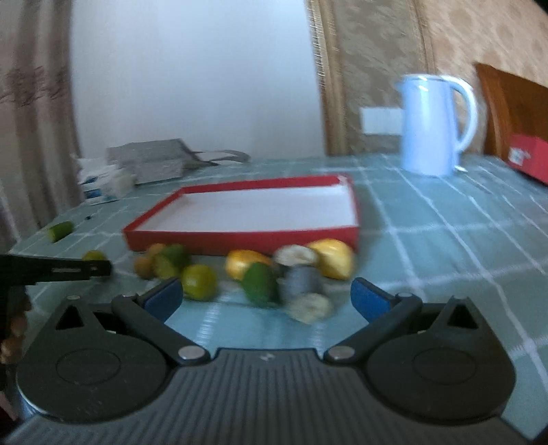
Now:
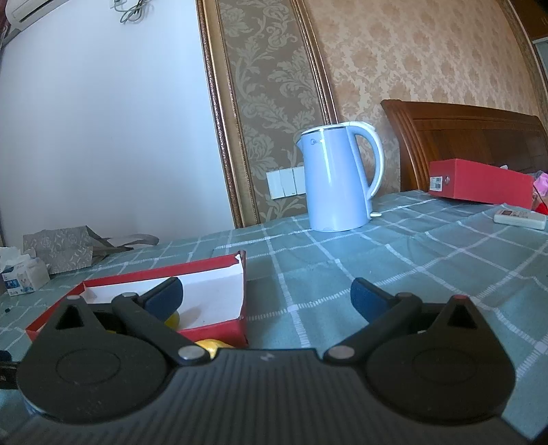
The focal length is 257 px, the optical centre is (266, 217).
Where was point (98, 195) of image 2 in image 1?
[187, 112]
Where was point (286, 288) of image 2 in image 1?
[385, 213]
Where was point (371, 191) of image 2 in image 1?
[460, 147]
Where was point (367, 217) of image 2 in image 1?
[452, 169]
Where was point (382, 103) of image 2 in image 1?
[475, 65]
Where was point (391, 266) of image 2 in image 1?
[472, 214]
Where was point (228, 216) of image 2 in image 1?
[318, 144]
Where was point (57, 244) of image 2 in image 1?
[145, 156]
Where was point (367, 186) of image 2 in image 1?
[457, 141]
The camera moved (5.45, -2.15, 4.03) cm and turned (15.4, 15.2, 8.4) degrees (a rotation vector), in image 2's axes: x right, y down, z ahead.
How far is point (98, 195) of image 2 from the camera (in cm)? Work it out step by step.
In image 1: (187, 112)
Lens distortion: too large to triangulate
Depth ≈ 83.4 cm
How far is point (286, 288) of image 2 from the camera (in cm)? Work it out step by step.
In image 1: (385, 213)
Lens distortion: too large to triangulate
Depth ≈ 32.9 cm
